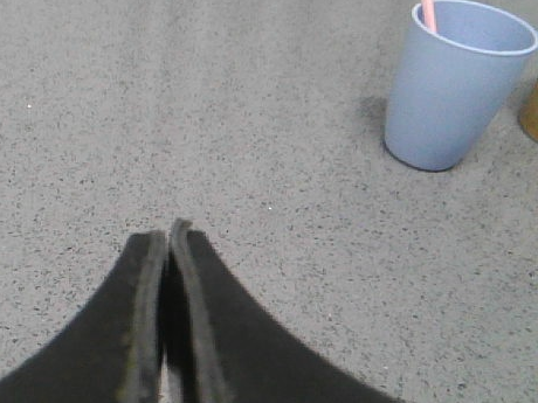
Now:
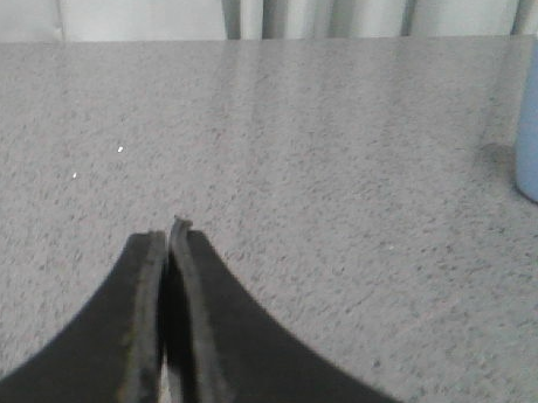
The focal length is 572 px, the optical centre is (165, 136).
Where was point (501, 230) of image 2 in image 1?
[364, 188]
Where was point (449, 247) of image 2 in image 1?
[319, 205]
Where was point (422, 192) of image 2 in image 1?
[305, 150]
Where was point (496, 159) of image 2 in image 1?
[372, 113]
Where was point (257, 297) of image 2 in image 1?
hidden
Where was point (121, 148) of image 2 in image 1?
[30, 105]
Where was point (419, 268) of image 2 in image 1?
[291, 227]
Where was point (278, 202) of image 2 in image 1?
[177, 164]
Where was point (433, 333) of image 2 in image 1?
[295, 290]
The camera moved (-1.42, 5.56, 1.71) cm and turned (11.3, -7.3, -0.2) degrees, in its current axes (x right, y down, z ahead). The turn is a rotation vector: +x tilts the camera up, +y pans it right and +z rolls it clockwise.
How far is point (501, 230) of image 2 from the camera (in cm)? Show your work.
Match in image 1: (364, 188)
Lens distortion: small
With the camera's turn undone = (364, 188) rotated by (-11.3, 7.3, 0.2) degrees = (460, 313)
Disparity in y = 313 − 230 = 83 px
Pixels from centre = 313 − 136 = 177 px
Depth = (focal length × move down − pixels from centre × move ahead) / disparity = (572 × 5.56 − 177 × 1.71) / 83 = (3180.32 − 302.67) / 83 = 2877.65 / 83 = 34.7 cm
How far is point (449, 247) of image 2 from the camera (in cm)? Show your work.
Match in image 1: (319, 205)
Lens distortion: small
With the camera's turn undone = (319, 205) rotated by (-11.3, 7.3, 0.2) degrees = (409, 331)
Disparity in y = 331 − 247 = 84 px
Pixels from centre = 331 − 136 = 195 px
Depth = (focal length × move down − pixels from centre × move ahead) / disparity = (572 × 5.56 − 195 × 1.71) / 84 = (3180.32 − 333.45) / 84 = 2846.87 / 84 = 33.9 cm
